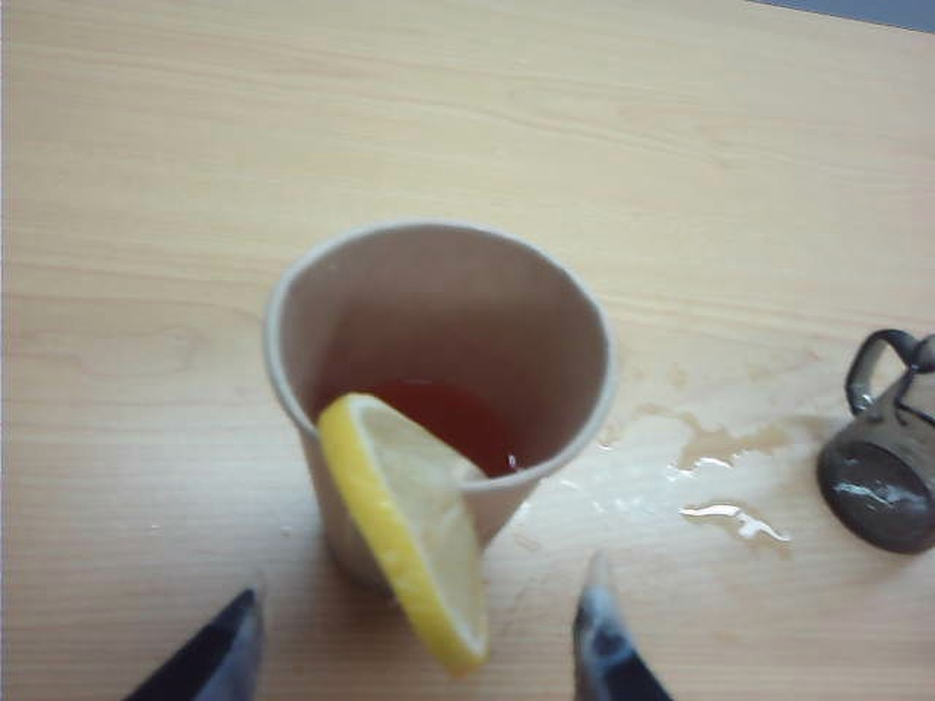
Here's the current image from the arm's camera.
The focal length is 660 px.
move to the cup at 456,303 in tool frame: Right by 0.002 meters / up by 0.004 meters / forward by 0.099 meters.
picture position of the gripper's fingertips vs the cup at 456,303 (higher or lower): Lower.
